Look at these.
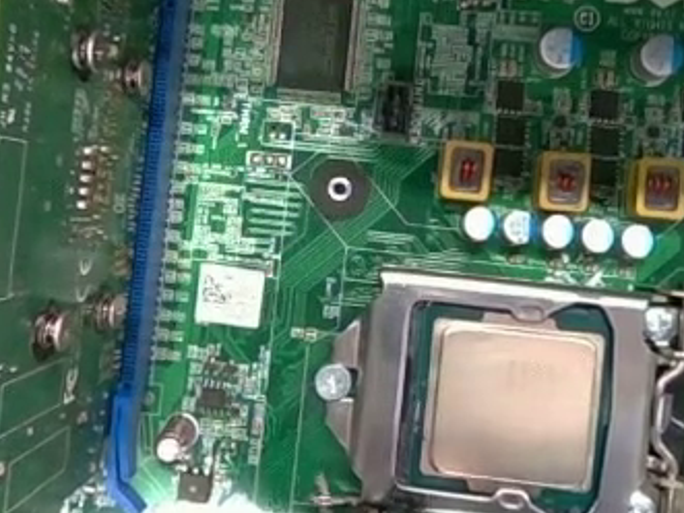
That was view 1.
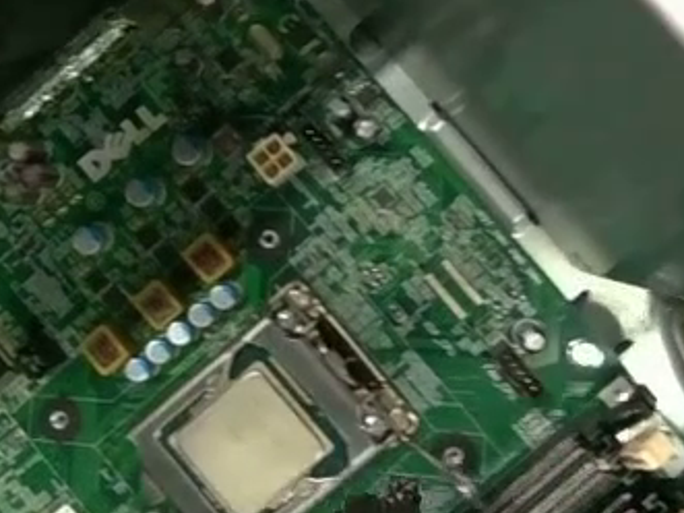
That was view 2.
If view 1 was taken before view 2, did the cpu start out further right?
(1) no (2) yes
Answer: (2)
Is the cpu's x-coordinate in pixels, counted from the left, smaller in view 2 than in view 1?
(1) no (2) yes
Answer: (2)
